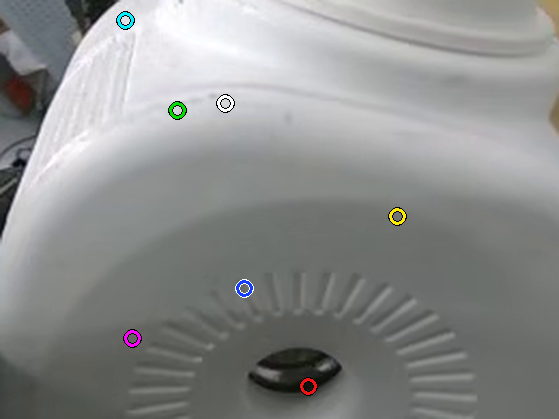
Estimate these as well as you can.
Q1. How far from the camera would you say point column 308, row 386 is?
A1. It's roughly 3.1 in from the lens.

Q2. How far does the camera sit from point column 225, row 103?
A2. Roughly 2.4 in.

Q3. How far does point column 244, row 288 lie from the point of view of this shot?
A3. That's 2.7 in.

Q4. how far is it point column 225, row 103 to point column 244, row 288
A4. Somewhere around 0.6 in.

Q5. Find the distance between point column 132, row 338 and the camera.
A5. It's roughly 2.7 in from the lens.

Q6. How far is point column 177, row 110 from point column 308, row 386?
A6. Around 1.2 in, point to point.

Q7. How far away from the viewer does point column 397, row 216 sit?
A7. It's 2.6 in away.

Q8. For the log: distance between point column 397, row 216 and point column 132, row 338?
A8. Close to 0.9 in.

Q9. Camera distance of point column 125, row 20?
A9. About 3.1 in from the camera.

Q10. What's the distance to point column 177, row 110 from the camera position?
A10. Point column 177, row 110 sits about 2.4 in away.

